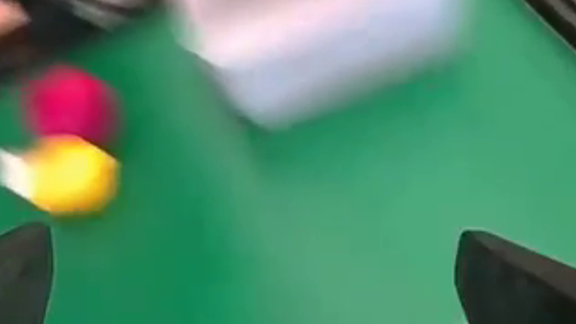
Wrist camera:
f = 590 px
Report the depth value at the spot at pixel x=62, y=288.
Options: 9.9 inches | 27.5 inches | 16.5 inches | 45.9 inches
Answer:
16.5 inches
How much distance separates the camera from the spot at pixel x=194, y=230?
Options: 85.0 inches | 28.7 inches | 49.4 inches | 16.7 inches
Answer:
16.7 inches
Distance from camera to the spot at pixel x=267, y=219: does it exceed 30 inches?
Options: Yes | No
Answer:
No
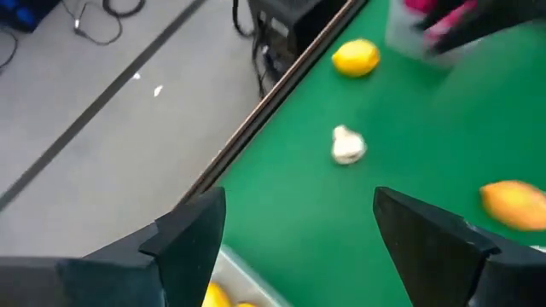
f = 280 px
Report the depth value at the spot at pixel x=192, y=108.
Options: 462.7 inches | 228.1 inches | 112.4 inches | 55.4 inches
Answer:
55.4 inches
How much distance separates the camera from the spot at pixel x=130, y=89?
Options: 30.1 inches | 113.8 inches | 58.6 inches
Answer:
58.6 inches
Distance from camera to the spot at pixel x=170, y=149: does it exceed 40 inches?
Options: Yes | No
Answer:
Yes
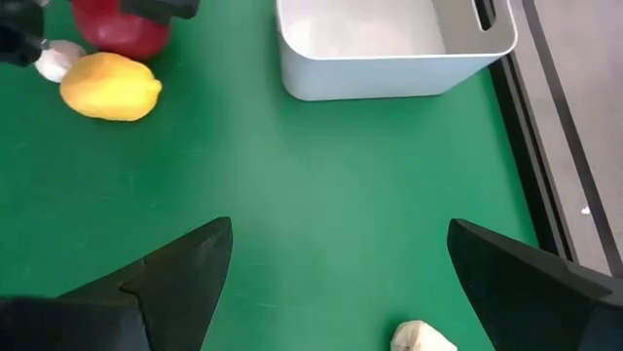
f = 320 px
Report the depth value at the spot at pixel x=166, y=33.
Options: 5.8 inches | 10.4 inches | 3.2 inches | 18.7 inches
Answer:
10.4 inches
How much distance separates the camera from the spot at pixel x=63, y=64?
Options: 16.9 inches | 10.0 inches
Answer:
10.0 inches
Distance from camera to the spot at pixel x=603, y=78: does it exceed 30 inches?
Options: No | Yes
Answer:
Yes
